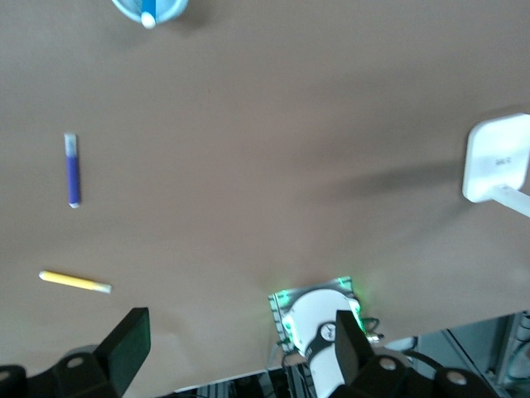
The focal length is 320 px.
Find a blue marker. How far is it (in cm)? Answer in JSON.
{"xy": [70, 140], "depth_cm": 52.1}
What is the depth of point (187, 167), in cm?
57.0
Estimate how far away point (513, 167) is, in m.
0.624
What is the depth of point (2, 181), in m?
0.544
